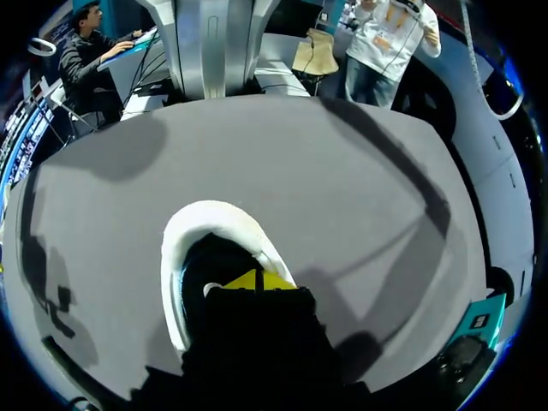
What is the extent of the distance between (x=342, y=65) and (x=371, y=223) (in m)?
1.109

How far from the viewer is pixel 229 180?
213 mm

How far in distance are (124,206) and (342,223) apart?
10.93 inches

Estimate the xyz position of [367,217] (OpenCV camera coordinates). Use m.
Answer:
(0.137, 0.018, 0.222)

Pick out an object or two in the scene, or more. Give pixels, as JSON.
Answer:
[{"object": "white collar", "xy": [214, 219]}]

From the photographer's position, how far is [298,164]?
0.237 meters

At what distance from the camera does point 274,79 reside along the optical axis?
27.95 inches

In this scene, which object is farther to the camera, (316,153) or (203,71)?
(203,71)

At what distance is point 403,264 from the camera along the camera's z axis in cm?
20.3

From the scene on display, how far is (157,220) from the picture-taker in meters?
0.179

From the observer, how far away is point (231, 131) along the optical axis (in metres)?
0.245

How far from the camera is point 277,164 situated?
9.13 inches

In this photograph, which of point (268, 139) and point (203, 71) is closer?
point (268, 139)

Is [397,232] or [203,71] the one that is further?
[203,71]

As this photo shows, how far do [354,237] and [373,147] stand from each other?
0.624ft

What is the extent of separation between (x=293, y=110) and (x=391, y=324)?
37.3 centimetres

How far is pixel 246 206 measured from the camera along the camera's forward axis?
20.2cm

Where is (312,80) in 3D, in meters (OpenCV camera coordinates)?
(0.411, -1.163, 1.362)
